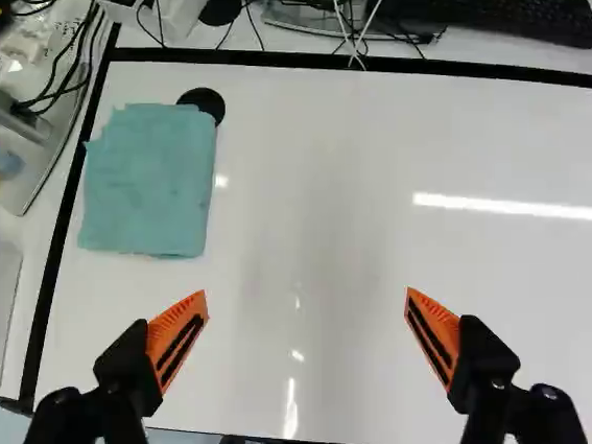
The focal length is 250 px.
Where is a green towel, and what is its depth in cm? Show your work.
Position in the image: (150, 162)
Edge pixels: (85, 173), (211, 183)
Size in pixels = √((211 - 85)² + (183 - 173)²) = 126 px
Actual size ≈ 20.6 cm
Depth = focal length · actual size / size in pixels = 250 · 20.6 / 126 = 40.9 cm
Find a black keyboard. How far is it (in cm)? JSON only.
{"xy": [489, 5], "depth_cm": 43.4}
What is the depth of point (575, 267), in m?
0.38
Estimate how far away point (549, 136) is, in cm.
41.3
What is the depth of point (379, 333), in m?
0.36
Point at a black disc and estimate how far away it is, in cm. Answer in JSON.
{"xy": [210, 102], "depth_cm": 43.2}
